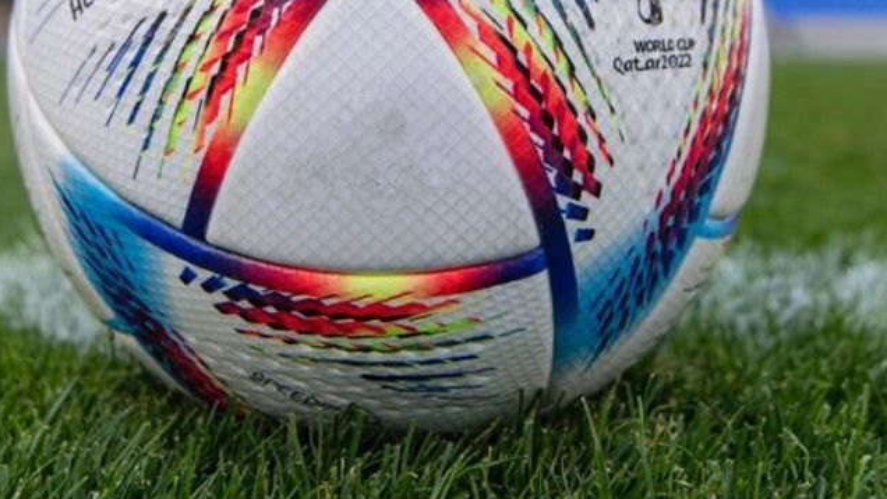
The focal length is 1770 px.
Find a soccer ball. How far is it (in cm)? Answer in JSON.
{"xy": [389, 64], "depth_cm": 49.4}
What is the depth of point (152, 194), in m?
0.515
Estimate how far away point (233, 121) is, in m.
0.500
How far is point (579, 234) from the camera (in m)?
0.510
